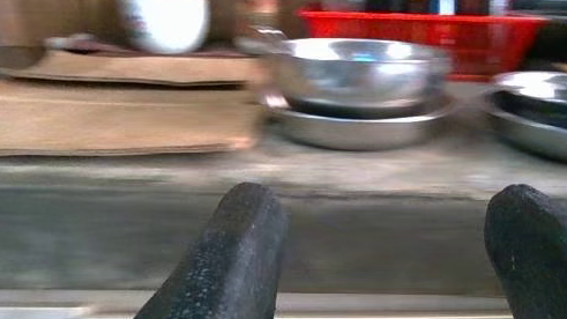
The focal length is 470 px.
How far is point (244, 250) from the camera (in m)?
0.072
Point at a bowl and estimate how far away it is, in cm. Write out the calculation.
Position in the image: (337, 78)
Endpoints: (273, 75), (444, 82)
Size in pixels = √((444 - 273)² + (82 - 75)²) = 171 px
Real size ≈ 12.7 cm
Depth = focal length · real size / size in pixels = 470 · 12.7 / 171 = 34.9 cm
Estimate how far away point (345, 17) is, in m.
0.547
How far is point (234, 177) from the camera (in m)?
0.288
